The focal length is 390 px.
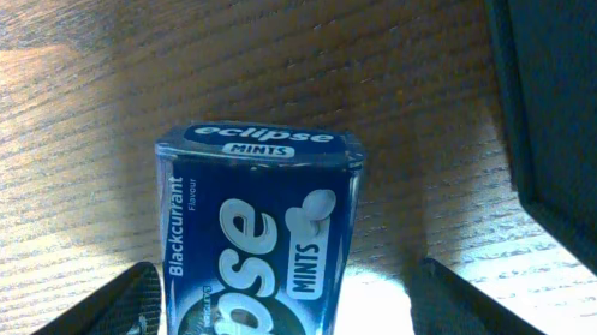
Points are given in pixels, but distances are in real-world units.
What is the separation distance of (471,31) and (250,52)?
0.153ft

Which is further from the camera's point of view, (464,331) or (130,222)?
(130,222)

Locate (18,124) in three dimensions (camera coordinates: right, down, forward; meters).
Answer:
(-0.071, -0.011, 0.096)

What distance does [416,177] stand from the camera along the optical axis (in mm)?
91

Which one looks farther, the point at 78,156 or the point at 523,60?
the point at 78,156

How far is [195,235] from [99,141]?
1.69 inches

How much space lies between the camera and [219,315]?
0.08m

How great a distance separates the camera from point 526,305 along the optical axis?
0.10 metres

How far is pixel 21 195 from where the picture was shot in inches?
4.02

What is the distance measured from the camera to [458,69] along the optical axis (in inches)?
3.24

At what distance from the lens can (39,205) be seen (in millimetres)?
103

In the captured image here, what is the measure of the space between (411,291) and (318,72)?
0.06 m

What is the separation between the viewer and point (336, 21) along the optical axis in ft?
0.27

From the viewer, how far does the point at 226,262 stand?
0.241 ft

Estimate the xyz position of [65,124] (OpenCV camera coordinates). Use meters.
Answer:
(-0.058, -0.011, 0.094)

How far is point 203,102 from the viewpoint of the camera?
0.294ft

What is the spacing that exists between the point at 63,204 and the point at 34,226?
0.01 meters

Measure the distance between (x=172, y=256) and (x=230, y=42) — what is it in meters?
0.05

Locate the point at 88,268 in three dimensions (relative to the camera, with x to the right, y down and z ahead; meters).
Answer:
(-0.059, 0.028, 0.108)
